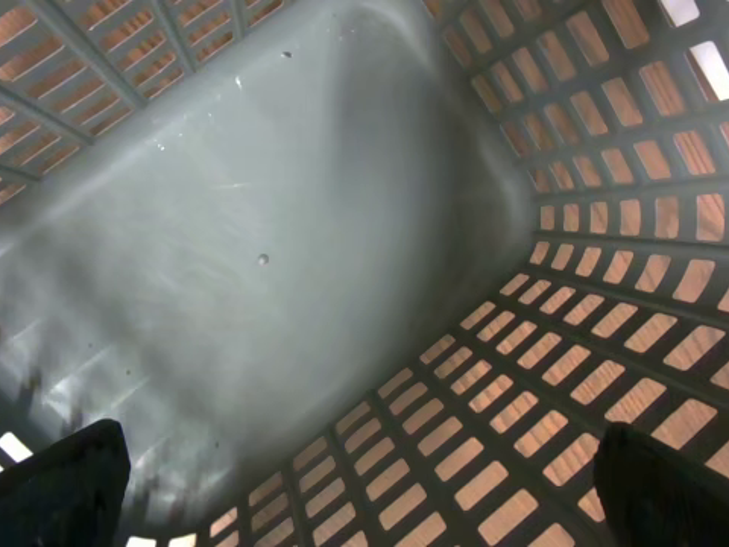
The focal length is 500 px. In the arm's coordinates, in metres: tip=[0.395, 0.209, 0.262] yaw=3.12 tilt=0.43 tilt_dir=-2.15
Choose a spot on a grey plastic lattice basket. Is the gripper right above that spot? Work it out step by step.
Grey plastic lattice basket: at (392, 154)
Where the gripper would land: (270, 291)
Gap right in the picture ~ 0.082 m
Gap up in the picture ~ 0.093 m
Picture right, in the arm's axes = (cos(yaw), sin(yaw)) = (cos(3.12), sin(3.12)) = (-1.000, 0.022)
Picture up, in the arm's axes = (-sin(yaw), cos(yaw)) = (-0.022, -1.000)
Move = gap right * picture right + gap up * picture up = 0.082 * (-1.000, 0.022) + 0.093 * (-0.022, -1.000) = (-0.084, -0.091) m
Target = tip + move = (0.395, 0.209) + (-0.084, -0.091) = (0.311, 0.118) m
Distance to move = sqrt((-0.084)**2 + (-0.091)**2) = 0.124 m
Lined up (within 0.02 m)? 0.124 >= 0.02, so no
